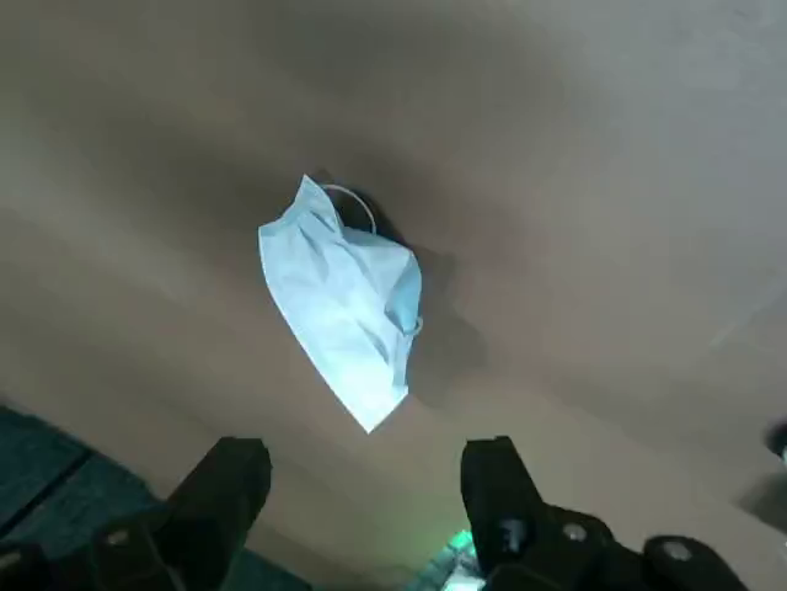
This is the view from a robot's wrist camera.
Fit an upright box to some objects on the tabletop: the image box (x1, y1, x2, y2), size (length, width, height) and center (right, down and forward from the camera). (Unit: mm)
blue surgical face mask: [258, 176, 422, 432], [140, 120, 56], [-35, -1, 317] mm

